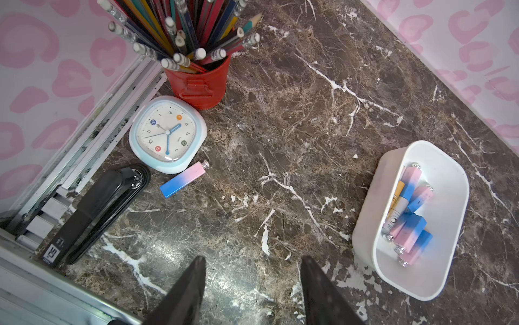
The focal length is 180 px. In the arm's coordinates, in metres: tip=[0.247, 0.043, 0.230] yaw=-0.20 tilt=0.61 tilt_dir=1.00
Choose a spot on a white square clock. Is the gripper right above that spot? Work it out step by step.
White square clock: pixel (168, 135)
Where the gripper would land: (222, 207)
Gap right in the image ≈ -0.082 m
Gap up in the image ≈ 0.103 m
Image right, in the arm's axes = (cos(yaw), sin(yaw)) = (cos(-0.20), sin(-0.20)) = (0.980, -0.199)
Image up, in the arm's axes = (-sin(yaw), cos(yaw)) = (0.199, 0.980)
Move = gap right · image right + gap up · image up = -0.082 · (0.980, -0.199) + 0.103 · (0.199, 0.980) = (-0.060, 0.117) m
Target = tip + move = (0.247, 0.043) + (-0.060, 0.117) = (0.187, 0.160) m
Distance to move = √((-0.060)² + 0.117²) = 0.131 m
Lined up (within 0.02 m)? 0.131 ≥ 0.02, so no
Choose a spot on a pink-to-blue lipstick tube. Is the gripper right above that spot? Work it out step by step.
Pink-to-blue lipstick tube: pixel (183, 178)
Where the gripper would land: (222, 207)
Gap right in the image ≈ -0.061 m
Gap up in the image ≈ 0.045 m
Image right, in the arm's axes = (cos(yaw), sin(yaw)) = (cos(-0.20), sin(-0.20)) = (0.980, -0.199)
Image up, in the arm's axes = (-sin(yaw), cos(yaw)) = (0.199, 0.980)
Move = gap right · image right + gap up · image up = -0.061 · (0.980, -0.199) + 0.045 · (0.199, 0.980) = (-0.051, 0.056) m
Target = tip + move = (0.247, 0.043) + (-0.051, 0.056) = (0.196, 0.099) m
Distance to move = √((-0.051)² + 0.056²) = 0.076 m
Lined up (within 0.02 m)? 0.076 ≥ 0.02, so no
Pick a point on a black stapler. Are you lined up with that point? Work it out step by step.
Black stapler: pixel (98, 207)
Where the gripper would land: (222, 207)
Gap right in the image ≈ -0.154 m
Gap up in the image ≈ 0.012 m
Image right, in the arm's axes = (cos(yaw), sin(yaw)) = (cos(-0.20), sin(-0.20)) = (0.980, -0.199)
Image up, in the arm's axes = (-sin(yaw), cos(yaw)) = (0.199, 0.980)
Move = gap right · image right + gap up · image up = -0.154 · (0.980, -0.199) + 0.012 · (0.199, 0.980) = (-0.149, 0.042) m
Target = tip + move = (0.247, 0.043) + (-0.149, 0.042) = (0.098, 0.085) m
Distance to move = √((-0.149)² + 0.042²) = 0.155 m
Lined up (within 0.02 m)? 0.155 ≥ 0.02, so no
